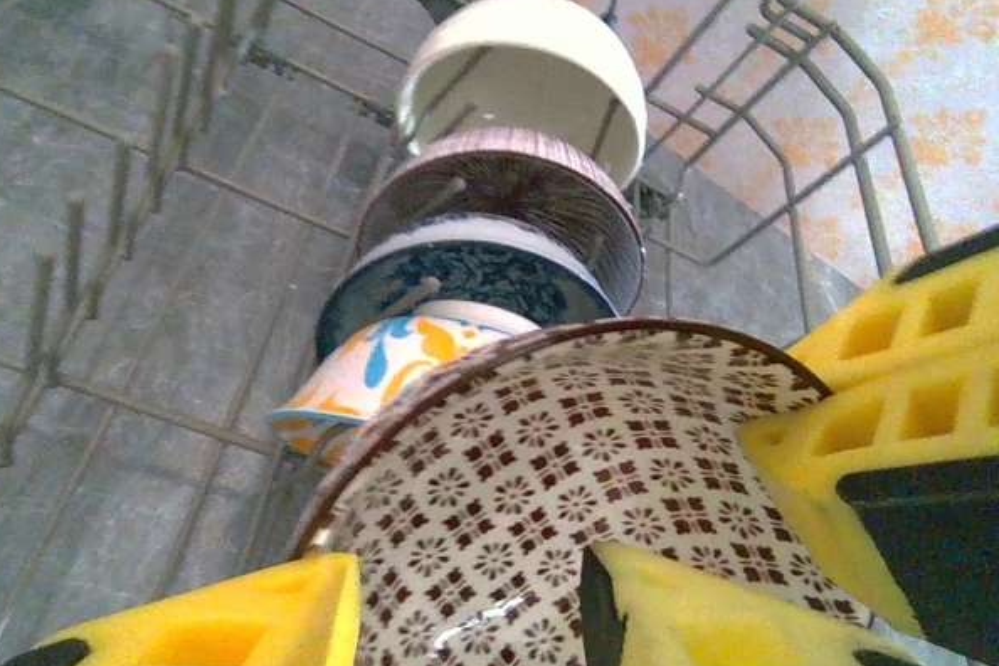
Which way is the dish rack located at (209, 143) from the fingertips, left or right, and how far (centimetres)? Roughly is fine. Estimate: 13 cm left.
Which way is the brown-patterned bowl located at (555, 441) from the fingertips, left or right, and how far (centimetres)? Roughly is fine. Estimate: 2 cm right.
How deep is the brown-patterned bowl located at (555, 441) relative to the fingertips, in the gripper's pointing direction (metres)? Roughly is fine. Around 0.05 m to go.
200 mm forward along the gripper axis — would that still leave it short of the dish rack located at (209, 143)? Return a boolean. True
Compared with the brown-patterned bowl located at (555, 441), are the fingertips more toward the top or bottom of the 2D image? The fingertips are nearer the bottom of the 2D image than the brown-patterned bowl located at (555, 441).
